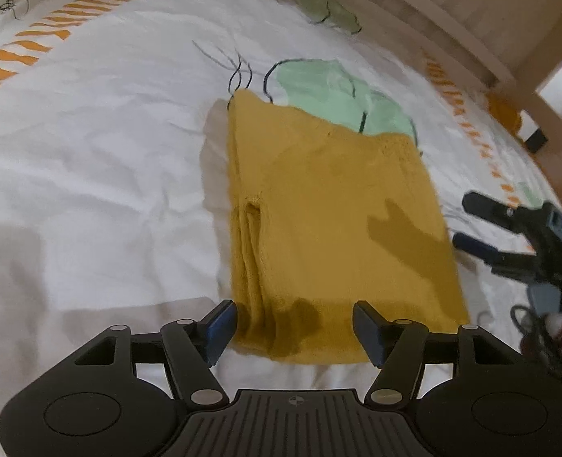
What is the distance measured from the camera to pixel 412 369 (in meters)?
0.069

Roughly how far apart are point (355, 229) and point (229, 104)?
16.0 centimetres

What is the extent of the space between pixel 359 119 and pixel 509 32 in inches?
44.43

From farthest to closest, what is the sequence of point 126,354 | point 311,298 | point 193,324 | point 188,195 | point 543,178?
point 543,178, point 188,195, point 311,298, point 193,324, point 126,354

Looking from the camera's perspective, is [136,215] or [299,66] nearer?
[136,215]

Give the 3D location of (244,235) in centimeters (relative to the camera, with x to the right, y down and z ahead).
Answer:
(-2.1, 0.4, 17.2)

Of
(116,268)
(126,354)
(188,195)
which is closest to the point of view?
(126,354)

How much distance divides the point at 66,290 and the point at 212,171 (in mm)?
126

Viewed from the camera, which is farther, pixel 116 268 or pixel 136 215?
pixel 136 215

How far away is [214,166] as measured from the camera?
0.213m

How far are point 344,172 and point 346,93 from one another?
0.198 metres

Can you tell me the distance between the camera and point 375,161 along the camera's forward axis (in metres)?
0.250

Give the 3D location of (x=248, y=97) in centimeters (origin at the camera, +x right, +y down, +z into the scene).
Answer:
(-3.0, -11.7, 25.4)

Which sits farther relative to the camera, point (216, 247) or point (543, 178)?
point (543, 178)

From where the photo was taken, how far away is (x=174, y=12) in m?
0.349

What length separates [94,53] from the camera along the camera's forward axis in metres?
0.234

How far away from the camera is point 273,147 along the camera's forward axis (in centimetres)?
21.7

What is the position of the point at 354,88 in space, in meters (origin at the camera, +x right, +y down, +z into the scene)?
(0.105, -0.204, 0.403)

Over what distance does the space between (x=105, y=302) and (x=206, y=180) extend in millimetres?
106

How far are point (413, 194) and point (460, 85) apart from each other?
2.765ft

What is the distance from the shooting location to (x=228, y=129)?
9.29 inches

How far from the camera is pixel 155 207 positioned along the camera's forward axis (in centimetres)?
17.2

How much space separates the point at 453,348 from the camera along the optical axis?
3.21 inches
